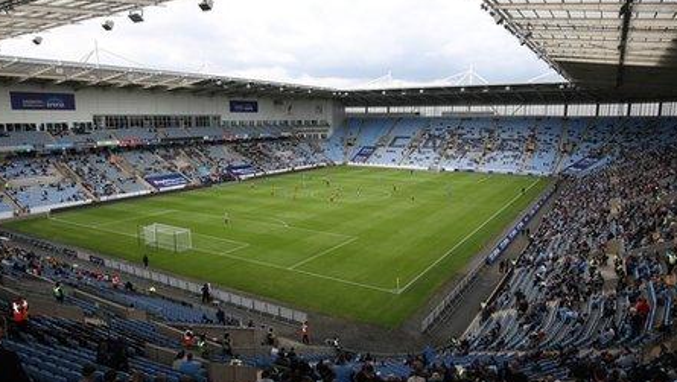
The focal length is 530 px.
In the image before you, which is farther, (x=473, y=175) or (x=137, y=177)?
(x=473, y=175)

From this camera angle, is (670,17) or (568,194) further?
(568,194)

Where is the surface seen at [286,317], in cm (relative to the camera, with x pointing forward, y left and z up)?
(2300, 226, -550)

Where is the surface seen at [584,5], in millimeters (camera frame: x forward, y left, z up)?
(17797, -8058, 6060)

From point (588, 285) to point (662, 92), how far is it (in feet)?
132

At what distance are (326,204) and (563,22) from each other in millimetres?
28309

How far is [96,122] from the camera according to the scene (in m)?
59.1

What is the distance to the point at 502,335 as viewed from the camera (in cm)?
1978

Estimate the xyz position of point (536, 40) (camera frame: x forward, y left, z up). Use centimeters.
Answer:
(2731, -995, 757)

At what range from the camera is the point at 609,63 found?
3134cm

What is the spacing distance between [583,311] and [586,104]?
61.6 metres

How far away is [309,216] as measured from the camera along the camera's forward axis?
138ft

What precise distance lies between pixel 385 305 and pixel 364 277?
3745 mm

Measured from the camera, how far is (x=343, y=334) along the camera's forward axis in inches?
857

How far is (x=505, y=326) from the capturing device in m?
20.9

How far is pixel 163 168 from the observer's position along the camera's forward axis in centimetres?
5951

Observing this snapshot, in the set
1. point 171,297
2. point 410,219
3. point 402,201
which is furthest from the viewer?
point 402,201

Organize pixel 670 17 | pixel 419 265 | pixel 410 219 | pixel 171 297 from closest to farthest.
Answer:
pixel 670 17, pixel 171 297, pixel 419 265, pixel 410 219

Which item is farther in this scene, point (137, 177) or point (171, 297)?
point (137, 177)

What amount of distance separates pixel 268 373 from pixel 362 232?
26.3 meters

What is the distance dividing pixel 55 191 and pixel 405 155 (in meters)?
46.1

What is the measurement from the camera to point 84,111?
57.8 metres

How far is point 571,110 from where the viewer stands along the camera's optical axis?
247 ft
